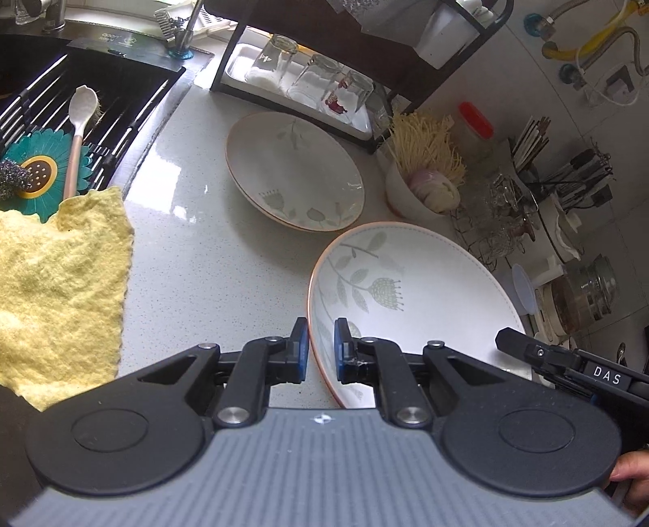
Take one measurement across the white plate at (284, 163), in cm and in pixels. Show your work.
Actual span ~ 18.2 cm
Edges: (230, 129), (359, 215)
Apparent span = sqrt((359 - 230)**2 + (215 - 129)**2) = 155 px
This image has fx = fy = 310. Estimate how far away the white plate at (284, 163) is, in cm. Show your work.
Distance = focal length * actual span / apparent span = 310 * 18.2 / 155 = 36.4 cm
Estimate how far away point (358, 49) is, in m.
0.40
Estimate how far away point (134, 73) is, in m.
0.34
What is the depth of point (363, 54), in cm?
40.9
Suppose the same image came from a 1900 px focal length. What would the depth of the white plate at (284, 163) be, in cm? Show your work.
Distance = focal length * actual span / apparent span = 1900 * 18.2 / 155 = 223.1 cm
